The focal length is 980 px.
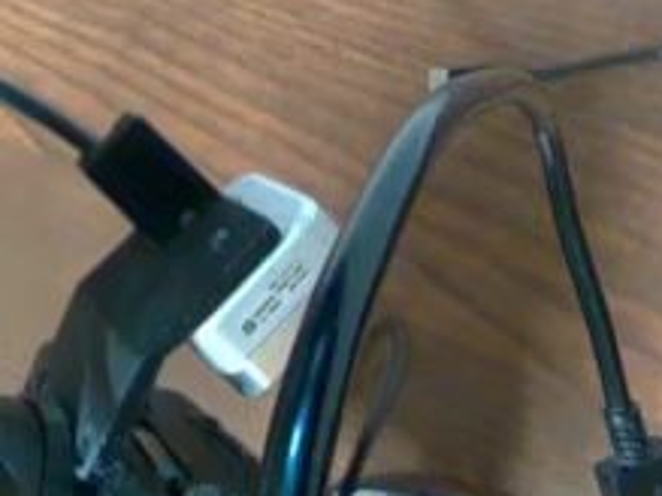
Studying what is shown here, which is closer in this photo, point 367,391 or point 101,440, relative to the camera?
point 101,440

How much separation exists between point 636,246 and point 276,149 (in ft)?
0.48

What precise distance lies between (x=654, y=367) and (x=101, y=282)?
18.1 cm

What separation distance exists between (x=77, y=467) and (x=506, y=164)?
0.20 meters

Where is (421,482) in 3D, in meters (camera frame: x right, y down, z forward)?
(0.030, 0.079, 0.340)

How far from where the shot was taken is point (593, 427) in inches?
12.65

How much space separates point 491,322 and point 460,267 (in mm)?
23

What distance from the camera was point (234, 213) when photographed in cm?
22.0

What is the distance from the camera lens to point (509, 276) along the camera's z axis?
1.137ft

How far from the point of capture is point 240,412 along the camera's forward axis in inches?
15.11

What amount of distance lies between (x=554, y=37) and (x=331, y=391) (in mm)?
303

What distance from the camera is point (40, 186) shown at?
45.8cm

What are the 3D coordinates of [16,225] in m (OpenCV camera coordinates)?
(-0.151, -0.011, 0.458)

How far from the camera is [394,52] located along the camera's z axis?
15.38 inches

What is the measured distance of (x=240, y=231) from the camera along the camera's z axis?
21.5 cm

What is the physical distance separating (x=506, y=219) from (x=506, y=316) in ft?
0.11

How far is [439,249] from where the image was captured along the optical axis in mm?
361

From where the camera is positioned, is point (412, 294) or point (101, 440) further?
point (412, 294)

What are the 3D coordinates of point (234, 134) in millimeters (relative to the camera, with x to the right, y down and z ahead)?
(-42, -48, 415)

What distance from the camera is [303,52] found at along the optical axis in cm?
41.0
